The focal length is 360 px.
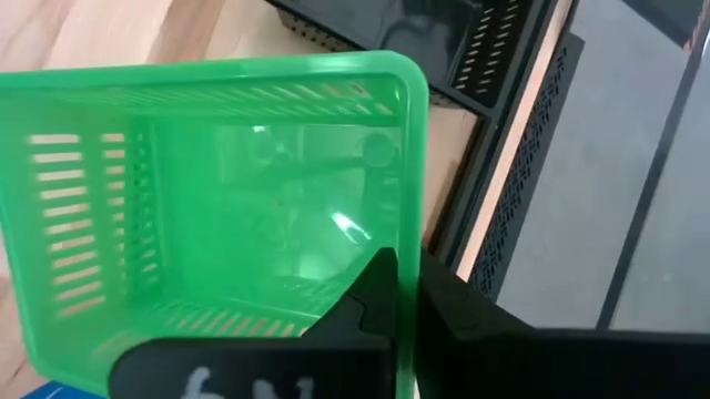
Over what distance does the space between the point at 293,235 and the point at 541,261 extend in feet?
4.57

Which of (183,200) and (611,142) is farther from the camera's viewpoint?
(611,142)

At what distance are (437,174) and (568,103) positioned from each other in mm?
1335

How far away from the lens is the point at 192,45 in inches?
8.77

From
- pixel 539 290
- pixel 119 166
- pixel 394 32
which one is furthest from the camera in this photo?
pixel 539 290

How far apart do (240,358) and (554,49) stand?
0.36m

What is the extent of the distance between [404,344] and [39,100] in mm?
164

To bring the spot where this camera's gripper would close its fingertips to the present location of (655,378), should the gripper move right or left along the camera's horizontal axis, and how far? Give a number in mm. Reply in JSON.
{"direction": "right", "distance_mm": 19}

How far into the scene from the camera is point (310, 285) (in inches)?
7.22

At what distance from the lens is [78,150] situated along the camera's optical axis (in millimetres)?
157

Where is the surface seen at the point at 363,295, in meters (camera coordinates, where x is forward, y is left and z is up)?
(0.072, -0.001, -0.019)

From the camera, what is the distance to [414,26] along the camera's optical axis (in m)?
0.26

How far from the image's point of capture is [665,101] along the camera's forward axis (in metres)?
1.49

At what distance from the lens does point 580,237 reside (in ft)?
4.59

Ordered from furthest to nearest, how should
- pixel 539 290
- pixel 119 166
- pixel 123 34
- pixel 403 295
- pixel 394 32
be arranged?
1. pixel 539 290
2. pixel 394 32
3. pixel 123 34
4. pixel 119 166
5. pixel 403 295

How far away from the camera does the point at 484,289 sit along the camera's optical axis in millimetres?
623

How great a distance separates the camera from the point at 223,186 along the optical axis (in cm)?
18.5

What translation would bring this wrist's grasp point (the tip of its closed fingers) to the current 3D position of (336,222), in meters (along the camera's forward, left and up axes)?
(0.067, 0.021, 0.008)

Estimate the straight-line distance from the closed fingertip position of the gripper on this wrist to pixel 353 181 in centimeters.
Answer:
6.9

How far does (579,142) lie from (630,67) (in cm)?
39.7

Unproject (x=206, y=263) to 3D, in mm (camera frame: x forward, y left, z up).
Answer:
(194, 82, -34)

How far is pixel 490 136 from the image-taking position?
27.4cm

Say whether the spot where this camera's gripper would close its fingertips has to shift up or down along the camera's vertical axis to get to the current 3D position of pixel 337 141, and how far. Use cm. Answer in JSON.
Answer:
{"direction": "up", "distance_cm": 4.7}

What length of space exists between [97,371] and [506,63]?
0.27m

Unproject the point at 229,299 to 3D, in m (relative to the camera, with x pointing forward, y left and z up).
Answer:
(0.194, 0.070, -0.054)

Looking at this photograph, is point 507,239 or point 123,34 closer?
point 123,34

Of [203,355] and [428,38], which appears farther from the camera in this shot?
[428,38]
